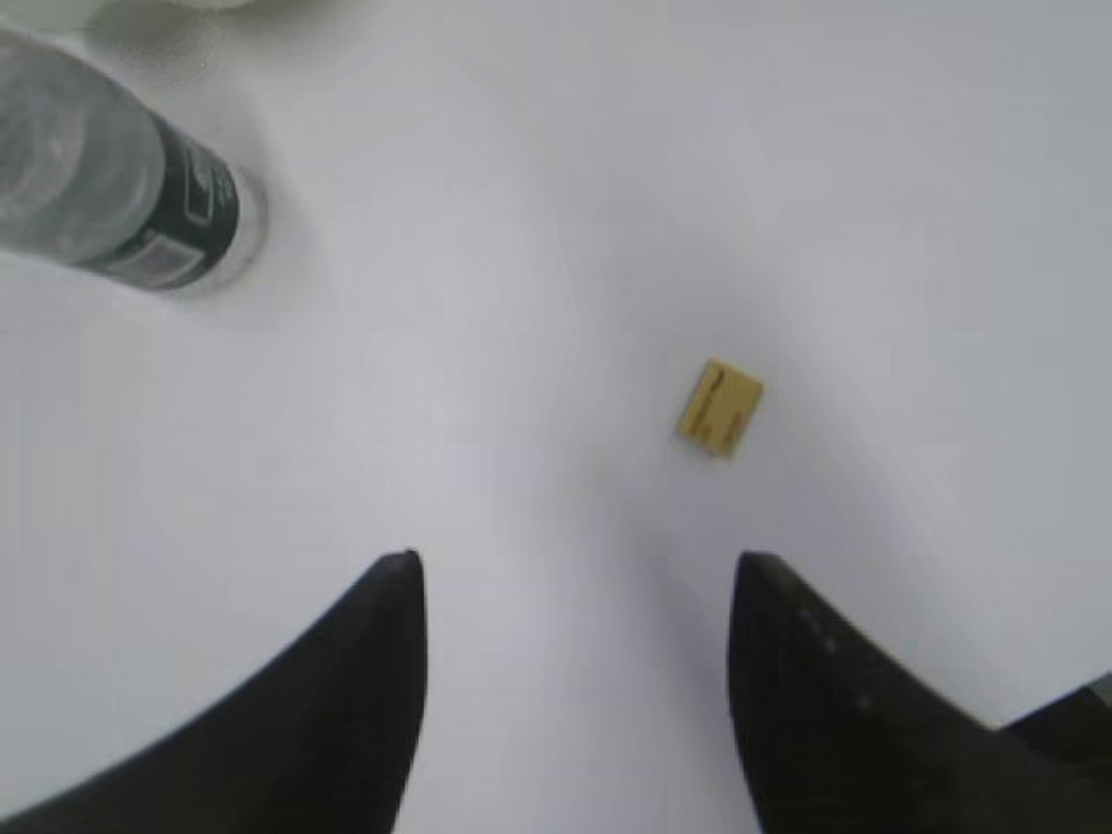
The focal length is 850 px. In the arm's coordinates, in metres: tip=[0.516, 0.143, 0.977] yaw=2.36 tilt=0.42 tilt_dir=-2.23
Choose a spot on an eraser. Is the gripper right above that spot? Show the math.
Eraser: pixel (720, 407)
Where the gripper would land: (593, 502)
Error right in the picture ≈ 0.045 m
Error up in the picture ≈ 0.035 m
Picture right, in the arm's axes = (cos(yaw), sin(yaw)) = (cos(2.36), sin(2.36)) = (-0.710, 0.704)
Picture up, in the arm's axes = (-sin(yaw), cos(yaw)) = (-0.704, -0.710)
Move = error right × picture right + error up × picture up = 0.045 × (-0.710, 0.704) + 0.035 × (-0.704, -0.710) = (-0.057, 0.007) m
Target = tip + move = (0.516, 0.143) + (-0.057, 0.007) = (0.459, 0.150) m
Distance to move = √((-0.057)² + 0.007²) = 0.057 m
Lined up (within 0.02 m)? 0.057 ≥ 0.02, so no
